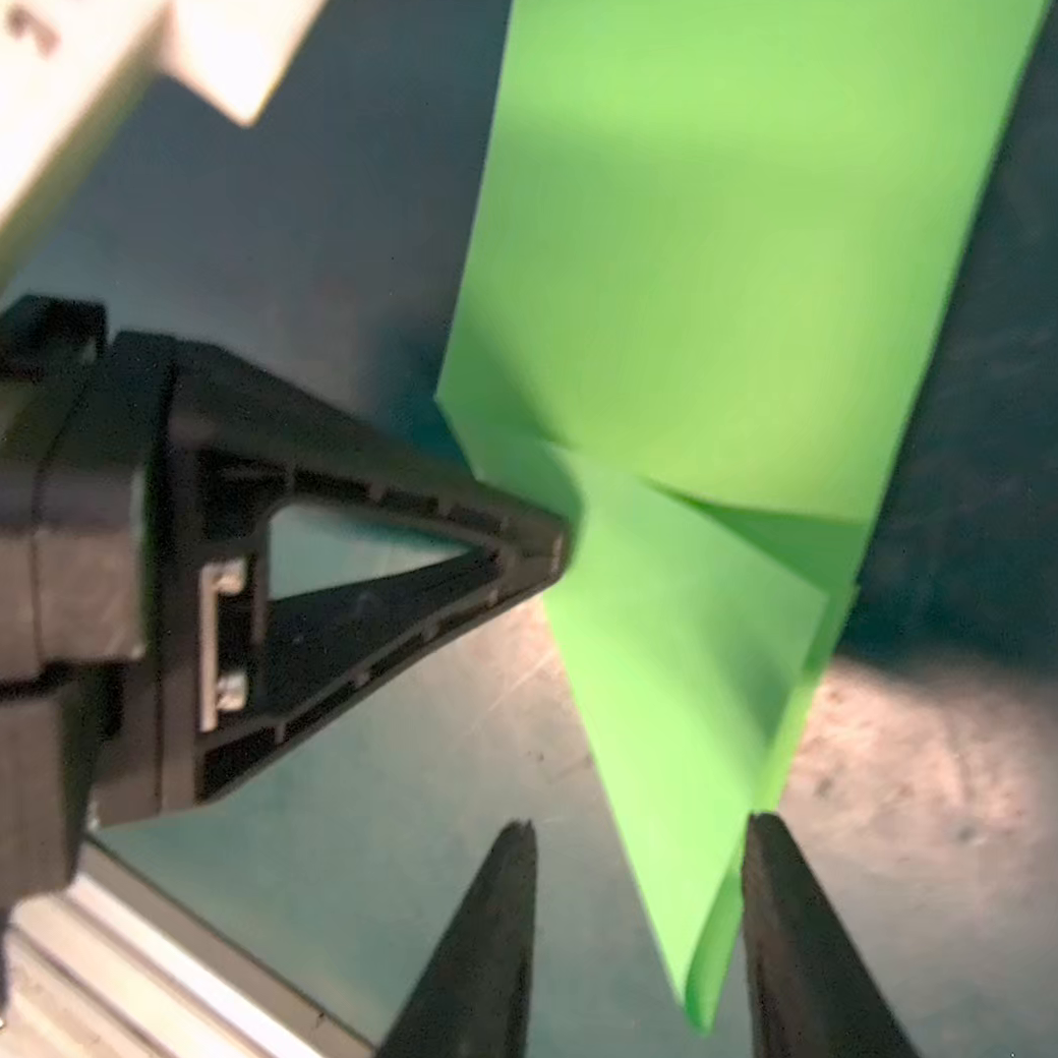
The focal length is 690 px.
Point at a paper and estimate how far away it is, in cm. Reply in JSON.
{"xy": [729, 274], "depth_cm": 13.7}
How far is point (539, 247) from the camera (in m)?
0.15
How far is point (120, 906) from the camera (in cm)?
23.9
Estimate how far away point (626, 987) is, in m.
0.17
